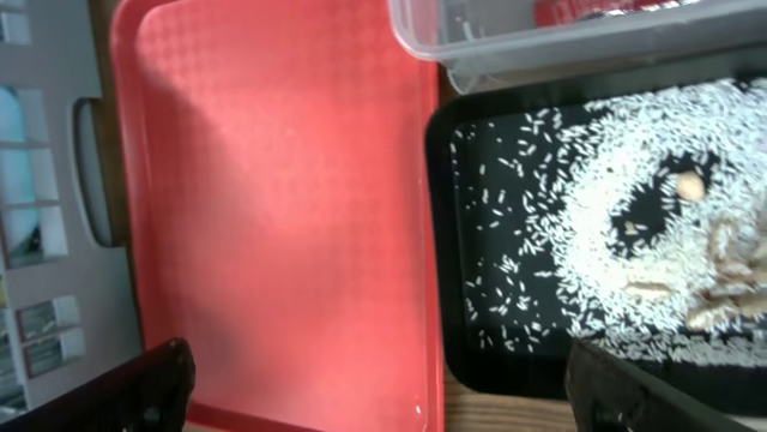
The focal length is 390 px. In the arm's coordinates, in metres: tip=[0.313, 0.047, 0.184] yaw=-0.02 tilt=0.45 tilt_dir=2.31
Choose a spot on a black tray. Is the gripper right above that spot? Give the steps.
Black tray: at (450, 348)
Going straight down, the gripper lands at: (466, 237)
Offset right in the picture ~ -0.006 m
Offset up in the picture ~ -0.070 m
Picture right, in the arm's axes = (cos(yaw), sin(yaw)) = (cos(-0.02), sin(-0.02)) = (1.000, -0.020)
Picture up, in the arm's axes = (-sin(yaw), cos(yaw)) = (0.020, 1.000)
Move = offset right * picture right + offset up * picture up = -0.006 * (1.000, -0.020) + (-0.070) * (0.020, 1.000) = (-0.007, -0.070) m
New position = tip + move = (0.313, 0.047) + (-0.007, -0.070) = (0.306, -0.023) m
Length of the move = sqrt((-0.007)**2 + (-0.070)**2) = 0.070 m
Lined up (within 0.02 m)? 0.070 >= 0.02, so no
